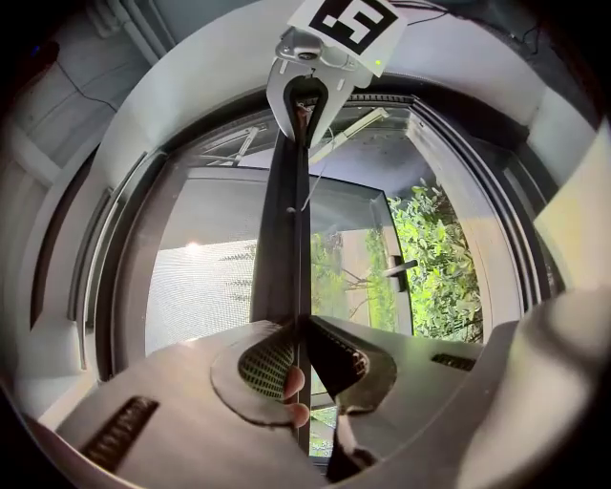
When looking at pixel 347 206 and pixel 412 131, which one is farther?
pixel 347 206

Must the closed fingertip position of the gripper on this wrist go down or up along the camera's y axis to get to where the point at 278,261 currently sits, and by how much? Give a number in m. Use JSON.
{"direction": "up", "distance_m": 0.039}

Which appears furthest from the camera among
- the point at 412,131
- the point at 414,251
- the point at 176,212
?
the point at 414,251

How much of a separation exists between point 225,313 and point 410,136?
2.367 feet

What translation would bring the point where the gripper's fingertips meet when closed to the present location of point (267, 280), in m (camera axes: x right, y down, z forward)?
(-0.038, -0.024, 0.005)

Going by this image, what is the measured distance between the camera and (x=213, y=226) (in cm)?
37.9

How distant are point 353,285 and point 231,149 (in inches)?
22.49

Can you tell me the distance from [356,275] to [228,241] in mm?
390

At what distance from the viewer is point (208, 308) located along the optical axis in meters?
0.30

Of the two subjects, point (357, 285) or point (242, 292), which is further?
point (357, 285)

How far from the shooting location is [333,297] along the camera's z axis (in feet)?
1.26

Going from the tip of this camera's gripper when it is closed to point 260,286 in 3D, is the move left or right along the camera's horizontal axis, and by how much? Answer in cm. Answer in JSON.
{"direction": "left", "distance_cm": 4.4}

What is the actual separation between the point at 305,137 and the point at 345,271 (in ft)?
1.19

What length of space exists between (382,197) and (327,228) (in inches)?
11.26

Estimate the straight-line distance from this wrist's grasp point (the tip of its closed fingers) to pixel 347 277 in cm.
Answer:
33.4

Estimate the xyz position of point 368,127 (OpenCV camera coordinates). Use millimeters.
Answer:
(183, -332, 324)

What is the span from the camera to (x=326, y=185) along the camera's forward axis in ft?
1.65

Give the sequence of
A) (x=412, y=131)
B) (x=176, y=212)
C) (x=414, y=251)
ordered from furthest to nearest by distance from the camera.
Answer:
(x=414, y=251), (x=176, y=212), (x=412, y=131)

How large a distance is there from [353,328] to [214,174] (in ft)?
1.88

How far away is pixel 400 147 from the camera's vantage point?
0.41 m

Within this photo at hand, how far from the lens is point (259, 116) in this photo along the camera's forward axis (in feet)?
0.92

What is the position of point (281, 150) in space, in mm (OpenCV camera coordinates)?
(-28, -111, 152)

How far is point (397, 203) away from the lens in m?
0.63

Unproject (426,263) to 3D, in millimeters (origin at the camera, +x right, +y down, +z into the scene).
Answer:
(466, 72, 455)

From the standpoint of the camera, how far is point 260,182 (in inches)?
18.77

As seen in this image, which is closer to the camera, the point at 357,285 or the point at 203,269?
the point at 203,269

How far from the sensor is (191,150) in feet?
1.09
